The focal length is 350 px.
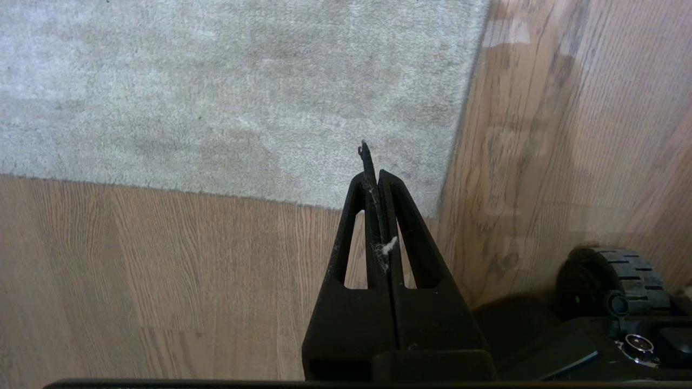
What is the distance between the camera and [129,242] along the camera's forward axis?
1.804ft

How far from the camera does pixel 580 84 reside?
429 millimetres

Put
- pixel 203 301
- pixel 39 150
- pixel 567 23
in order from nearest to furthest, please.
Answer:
1. pixel 567 23
2. pixel 39 150
3. pixel 203 301

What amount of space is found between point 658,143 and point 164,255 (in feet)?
2.382

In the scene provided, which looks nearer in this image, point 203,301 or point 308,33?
point 308,33

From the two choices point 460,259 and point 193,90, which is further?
point 460,259

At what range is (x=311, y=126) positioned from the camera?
452 mm

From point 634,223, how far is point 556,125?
8.02 inches

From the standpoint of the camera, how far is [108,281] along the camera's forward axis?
0.585 metres

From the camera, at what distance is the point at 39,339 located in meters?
0.644

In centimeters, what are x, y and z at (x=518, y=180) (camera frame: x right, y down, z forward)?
(23.8, -2.8, 48.4)

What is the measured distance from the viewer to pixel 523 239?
0.521 meters

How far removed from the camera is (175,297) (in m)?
0.591

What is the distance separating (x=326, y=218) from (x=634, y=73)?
0.431 m

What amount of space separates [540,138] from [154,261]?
60.2 cm

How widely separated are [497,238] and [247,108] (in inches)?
15.76

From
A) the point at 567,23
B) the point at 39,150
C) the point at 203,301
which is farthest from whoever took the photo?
the point at 203,301

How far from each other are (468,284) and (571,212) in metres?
0.185

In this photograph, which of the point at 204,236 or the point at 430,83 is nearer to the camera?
the point at 430,83

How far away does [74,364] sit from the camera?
0.666 meters

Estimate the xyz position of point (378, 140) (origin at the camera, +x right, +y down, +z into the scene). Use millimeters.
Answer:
(40, -77, 452)

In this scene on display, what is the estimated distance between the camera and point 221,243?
21.31 inches

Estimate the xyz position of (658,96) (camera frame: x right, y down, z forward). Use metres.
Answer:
(0.386, -0.130, 0.430)
